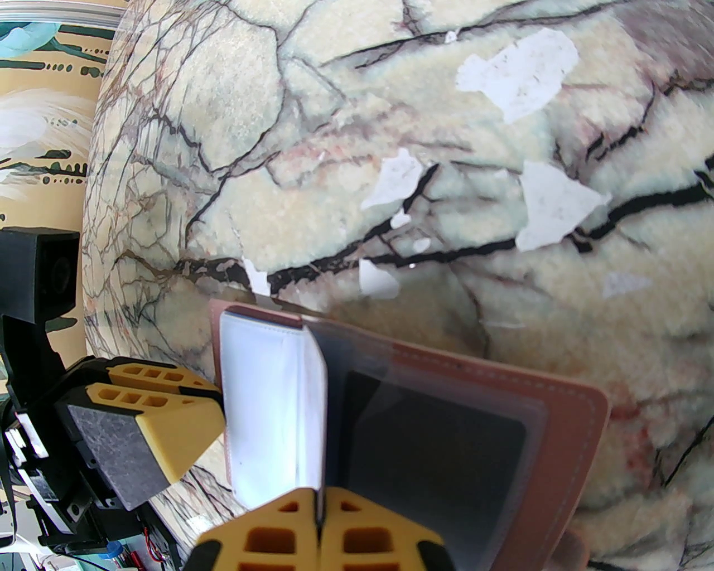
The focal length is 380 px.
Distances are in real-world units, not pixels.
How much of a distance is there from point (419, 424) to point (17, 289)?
0.559 ft

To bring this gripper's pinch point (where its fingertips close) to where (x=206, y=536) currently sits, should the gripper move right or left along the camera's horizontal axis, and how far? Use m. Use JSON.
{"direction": "left", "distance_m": 0.026}

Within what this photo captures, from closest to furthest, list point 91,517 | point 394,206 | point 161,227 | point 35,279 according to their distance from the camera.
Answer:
point 394,206
point 35,279
point 161,227
point 91,517

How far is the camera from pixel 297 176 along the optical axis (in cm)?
13.2

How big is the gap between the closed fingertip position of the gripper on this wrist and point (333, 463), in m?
0.02

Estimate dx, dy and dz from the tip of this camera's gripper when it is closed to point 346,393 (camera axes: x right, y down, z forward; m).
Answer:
(0.005, -0.018, 0.018)

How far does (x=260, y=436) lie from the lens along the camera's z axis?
0.14 m

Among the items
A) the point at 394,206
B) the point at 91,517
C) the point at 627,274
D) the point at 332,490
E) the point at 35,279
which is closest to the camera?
the point at 627,274

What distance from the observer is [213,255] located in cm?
17.7

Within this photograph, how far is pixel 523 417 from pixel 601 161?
0.06 meters

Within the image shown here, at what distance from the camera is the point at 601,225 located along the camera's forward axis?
2.52 inches

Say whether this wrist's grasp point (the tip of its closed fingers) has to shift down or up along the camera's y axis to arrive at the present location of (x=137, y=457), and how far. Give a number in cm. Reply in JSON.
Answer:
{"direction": "down", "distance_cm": 2.1}

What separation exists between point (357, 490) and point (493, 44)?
5.43 inches

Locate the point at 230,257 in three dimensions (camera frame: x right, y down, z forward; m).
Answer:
(-0.041, -0.014, 0.165)

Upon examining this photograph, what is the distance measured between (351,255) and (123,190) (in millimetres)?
273

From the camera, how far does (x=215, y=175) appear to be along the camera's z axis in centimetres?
17.3

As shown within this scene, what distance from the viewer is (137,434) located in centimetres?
12.8

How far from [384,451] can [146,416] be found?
0.09 m

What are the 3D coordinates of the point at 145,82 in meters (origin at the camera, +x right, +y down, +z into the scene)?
(-0.160, -0.186, 0.268)

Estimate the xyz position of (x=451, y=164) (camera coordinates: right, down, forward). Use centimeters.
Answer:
(3.4, -3.3, 9.0)

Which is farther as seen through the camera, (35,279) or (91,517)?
(91,517)

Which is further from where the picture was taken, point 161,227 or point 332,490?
point 161,227

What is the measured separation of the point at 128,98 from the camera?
30.6 centimetres

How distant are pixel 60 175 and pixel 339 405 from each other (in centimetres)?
63.7

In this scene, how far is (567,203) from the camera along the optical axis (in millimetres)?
70

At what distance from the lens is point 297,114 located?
0.13 m
